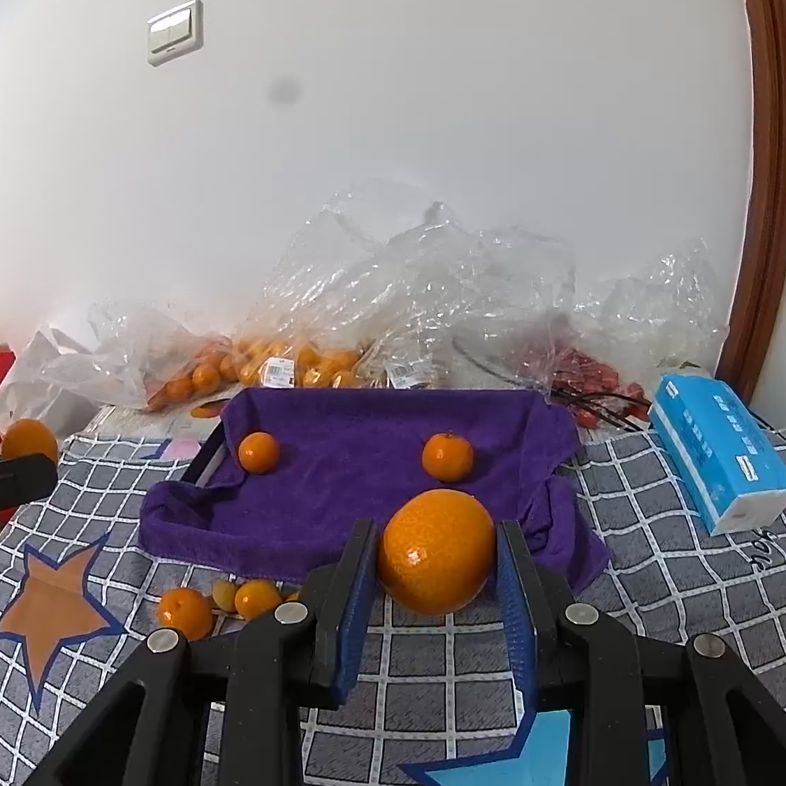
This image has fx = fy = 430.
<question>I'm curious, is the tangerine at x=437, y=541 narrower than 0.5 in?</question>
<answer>no</answer>
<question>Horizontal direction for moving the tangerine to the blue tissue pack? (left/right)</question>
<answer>right</answer>
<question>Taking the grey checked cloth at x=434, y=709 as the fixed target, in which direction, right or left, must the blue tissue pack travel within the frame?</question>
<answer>left</answer>
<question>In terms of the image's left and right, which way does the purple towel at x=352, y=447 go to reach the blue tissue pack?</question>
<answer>right</answer>
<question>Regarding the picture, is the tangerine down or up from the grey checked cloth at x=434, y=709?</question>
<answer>up</answer>
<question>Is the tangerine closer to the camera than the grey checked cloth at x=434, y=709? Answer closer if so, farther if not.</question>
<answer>closer</answer>
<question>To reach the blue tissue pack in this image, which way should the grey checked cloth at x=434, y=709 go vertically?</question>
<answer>up</answer>
